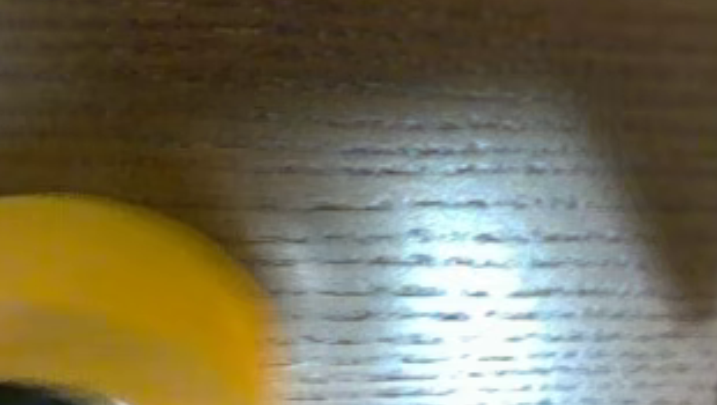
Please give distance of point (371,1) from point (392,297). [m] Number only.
0.040
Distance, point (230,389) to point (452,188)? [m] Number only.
0.034
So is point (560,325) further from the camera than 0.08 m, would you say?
yes
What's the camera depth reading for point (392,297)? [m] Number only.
0.099
